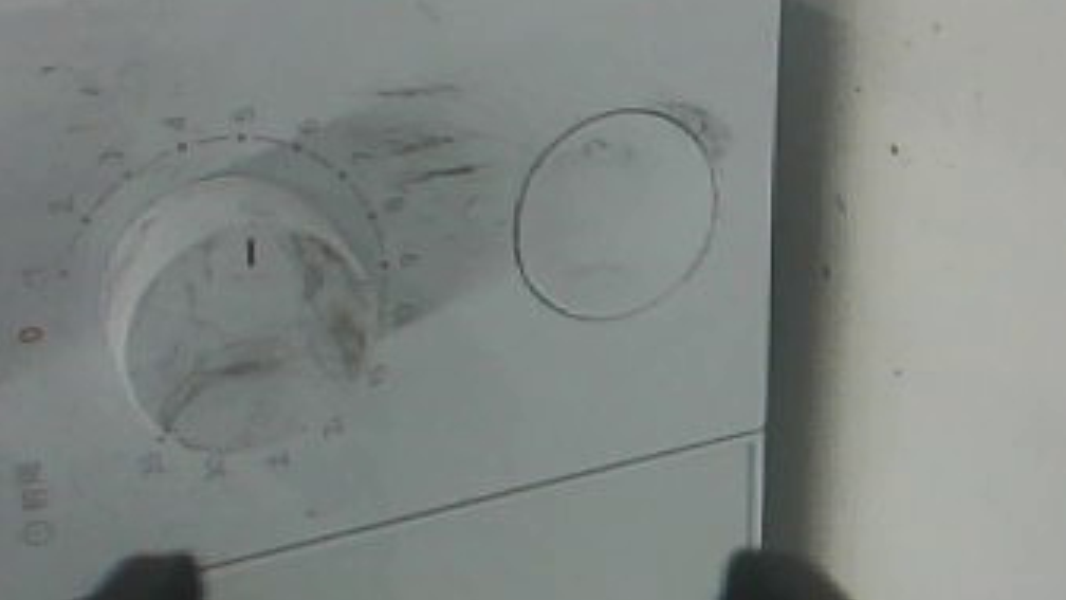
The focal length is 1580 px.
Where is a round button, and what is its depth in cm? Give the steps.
Pixel: (610, 217)
Edge pixels: (617, 109), (617, 319)
Size in pixels = 319 - 109 = 210 px
Physical size ≈ 3.6 cm
Distance from the camera = focal length · physical size / size in pixels = 1580 · 3.6 / 210 = 27.1 cm
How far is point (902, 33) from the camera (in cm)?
25.3
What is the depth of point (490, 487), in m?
0.266
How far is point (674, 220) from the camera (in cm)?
25.9
